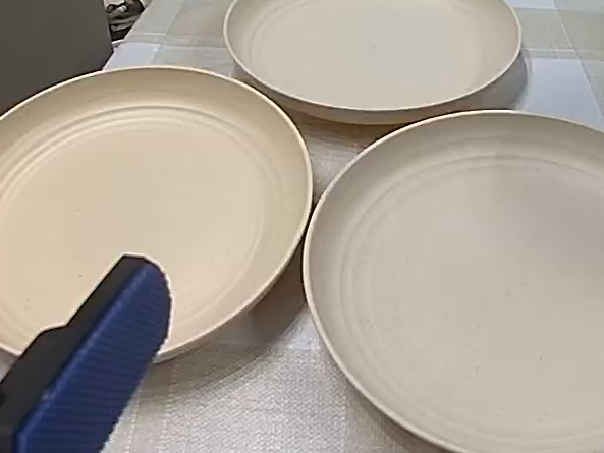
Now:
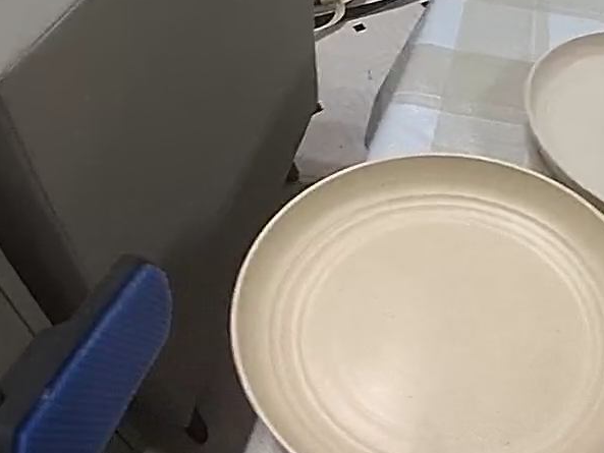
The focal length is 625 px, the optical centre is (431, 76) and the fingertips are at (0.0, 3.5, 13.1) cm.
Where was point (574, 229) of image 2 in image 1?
[250, 119]
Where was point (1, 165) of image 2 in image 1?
out of view
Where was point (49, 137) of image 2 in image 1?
out of view
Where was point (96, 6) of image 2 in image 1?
out of view
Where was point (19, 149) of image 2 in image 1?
out of view
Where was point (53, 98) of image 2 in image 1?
out of view
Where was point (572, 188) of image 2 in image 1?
[256, 87]
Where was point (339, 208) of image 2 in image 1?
[39, 127]
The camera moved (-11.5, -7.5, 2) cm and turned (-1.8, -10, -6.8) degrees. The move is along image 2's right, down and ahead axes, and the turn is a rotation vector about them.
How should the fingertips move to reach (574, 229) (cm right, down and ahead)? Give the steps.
In image 1: (250, 119)
Lens distortion: small
With the camera's turn undone = (250, 119) rotated by (1.8, 10, 6.8) degrees = (361, 84)
Parallax in x = 361 - 574 = -213 px
Pixels from centre = 361 - 431 = -70 px
Depth = (focal length * move right - pixels from centre * move ahead) / parallax = (625 * (-11.5) - (-70) * 2) / (-213) = (-7187.5 - (-140)) / (-213) = -7047.5 / (-213) = 33.1 cm
Right of the camera ~ 7.9 cm
Down from the camera ~ 8.4 cm
From the fingertips = (right, down, depth) - fingertips = (7.9, 8.4, 33.1) - (0.0, 3.5, 13.1) = (7.9, 4.9, 20.0) cm
If I closed now, would that point be between the fingertips? no
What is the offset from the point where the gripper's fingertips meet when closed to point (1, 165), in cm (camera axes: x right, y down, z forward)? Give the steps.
In image 1: out of view, so can't triangulate
Depth by eye ~ 22.6 cm
Right of the camera ~ -18.9 cm
Down from the camera ~ 3.9 cm
From the fingertips = (right, down, depth) - fingertips = (-18.9, 3.9, 22.6) - (0.0, 3.5, 13.1) = (-18.9, 0.4, 9.5) cm
If I closed now, would that point be between the fingertips? no
